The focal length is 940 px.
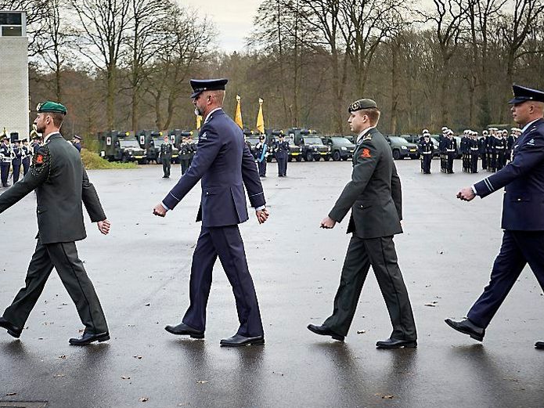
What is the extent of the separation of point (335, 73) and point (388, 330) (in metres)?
62.5

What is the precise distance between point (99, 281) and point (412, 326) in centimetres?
427

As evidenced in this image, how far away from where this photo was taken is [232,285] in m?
7.30

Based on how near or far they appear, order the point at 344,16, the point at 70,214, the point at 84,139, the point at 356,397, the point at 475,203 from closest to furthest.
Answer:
the point at 356,397 → the point at 70,214 → the point at 475,203 → the point at 84,139 → the point at 344,16

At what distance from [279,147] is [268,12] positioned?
3027cm

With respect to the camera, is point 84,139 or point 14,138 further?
point 84,139

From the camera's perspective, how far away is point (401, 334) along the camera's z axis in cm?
712

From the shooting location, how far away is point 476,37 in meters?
66.7

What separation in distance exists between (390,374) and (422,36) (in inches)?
2702

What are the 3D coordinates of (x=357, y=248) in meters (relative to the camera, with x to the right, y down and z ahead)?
(0.66, 0.35, 7.38)

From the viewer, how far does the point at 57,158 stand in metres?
7.26

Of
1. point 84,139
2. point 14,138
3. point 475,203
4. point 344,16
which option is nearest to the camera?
point 475,203

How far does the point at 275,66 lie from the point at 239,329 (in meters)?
63.2

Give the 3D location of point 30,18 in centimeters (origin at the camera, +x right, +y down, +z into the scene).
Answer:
(-1693, -1304, 6531)

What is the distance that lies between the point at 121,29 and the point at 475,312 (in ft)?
202

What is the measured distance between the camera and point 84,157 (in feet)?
161

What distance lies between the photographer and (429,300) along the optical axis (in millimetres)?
9085

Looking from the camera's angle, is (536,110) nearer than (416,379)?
No

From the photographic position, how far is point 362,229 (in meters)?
7.26

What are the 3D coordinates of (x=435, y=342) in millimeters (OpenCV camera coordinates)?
(1260, 1069, 7362)

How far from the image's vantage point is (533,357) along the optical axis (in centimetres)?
686

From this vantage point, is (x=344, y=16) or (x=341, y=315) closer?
(x=341, y=315)

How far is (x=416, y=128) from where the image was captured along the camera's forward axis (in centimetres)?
7933
